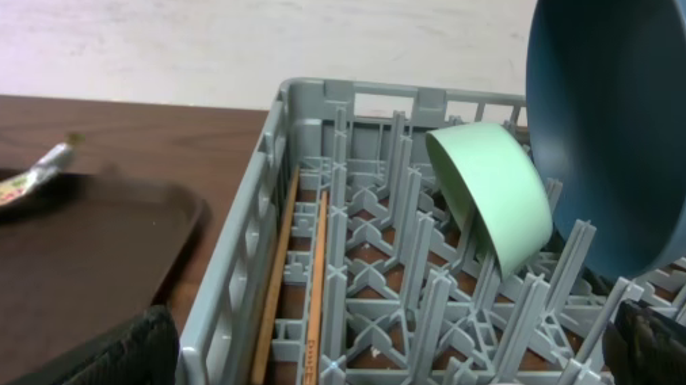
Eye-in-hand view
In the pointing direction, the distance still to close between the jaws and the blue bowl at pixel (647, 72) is 8 inches.
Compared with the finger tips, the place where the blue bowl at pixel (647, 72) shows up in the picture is higher.
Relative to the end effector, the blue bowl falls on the right.
